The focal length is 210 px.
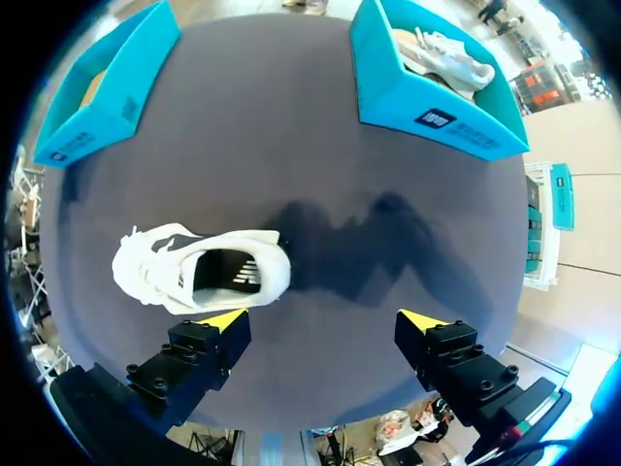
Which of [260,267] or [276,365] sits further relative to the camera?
[276,365]

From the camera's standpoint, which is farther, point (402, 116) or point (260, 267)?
point (402, 116)

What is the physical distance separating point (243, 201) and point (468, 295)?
1.632 ft

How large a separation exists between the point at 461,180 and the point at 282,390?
0.55m

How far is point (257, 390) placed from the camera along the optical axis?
0.961 feet

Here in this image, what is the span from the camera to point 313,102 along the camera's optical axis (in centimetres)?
27.6

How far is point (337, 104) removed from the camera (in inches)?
11.15

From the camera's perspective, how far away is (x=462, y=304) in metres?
0.37

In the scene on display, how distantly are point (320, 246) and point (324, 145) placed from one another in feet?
0.50

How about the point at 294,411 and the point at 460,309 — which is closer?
the point at 294,411

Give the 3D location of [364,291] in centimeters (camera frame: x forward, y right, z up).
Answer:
(31.6, 6.5, -8.5)

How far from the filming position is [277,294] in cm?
18.2

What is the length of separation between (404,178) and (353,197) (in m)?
0.10

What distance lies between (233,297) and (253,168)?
177 millimetres

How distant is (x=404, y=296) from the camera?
1.096 feet

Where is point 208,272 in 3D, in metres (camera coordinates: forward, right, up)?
(0.228, -0.147, -0.043)

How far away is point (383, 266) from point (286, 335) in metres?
0.19

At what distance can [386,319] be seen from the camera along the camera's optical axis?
0.33 metres

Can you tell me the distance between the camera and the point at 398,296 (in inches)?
13.04

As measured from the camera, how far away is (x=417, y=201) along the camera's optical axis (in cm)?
32.5

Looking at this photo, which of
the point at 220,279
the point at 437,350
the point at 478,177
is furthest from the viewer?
the point at 478,177

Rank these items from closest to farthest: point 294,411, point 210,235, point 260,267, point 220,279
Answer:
point 260,267 → point 220,279 → point 210,235 → point 294,411

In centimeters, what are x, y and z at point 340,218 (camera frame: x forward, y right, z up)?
(29.9, 2.4, 2.9)
